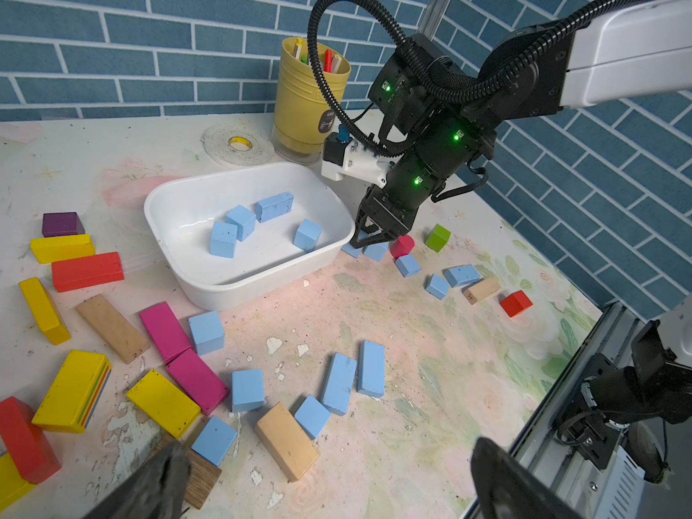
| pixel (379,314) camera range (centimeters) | 41.1 |
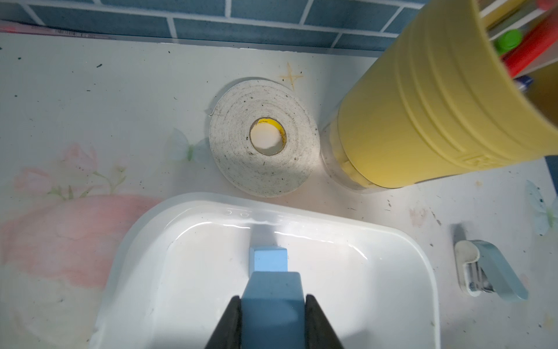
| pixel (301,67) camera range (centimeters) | 24.7 |
